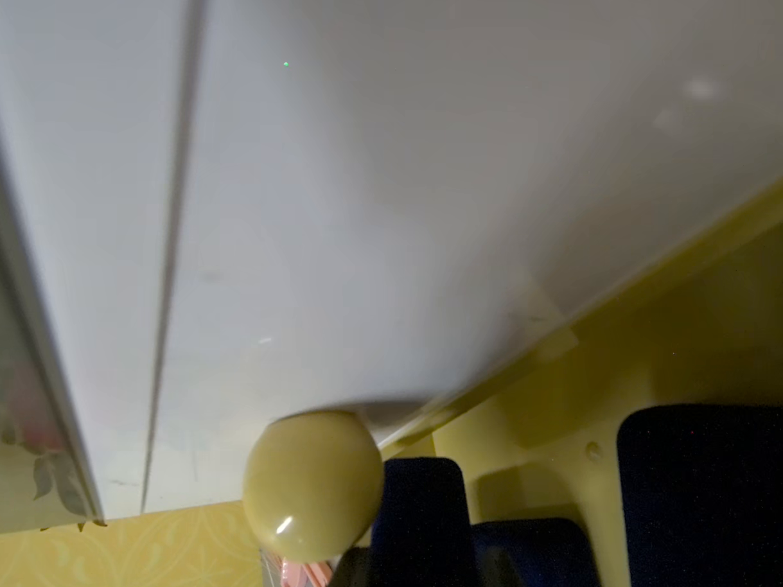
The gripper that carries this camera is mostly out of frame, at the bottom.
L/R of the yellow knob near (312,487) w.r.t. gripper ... Left
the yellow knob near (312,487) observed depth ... 84 mm
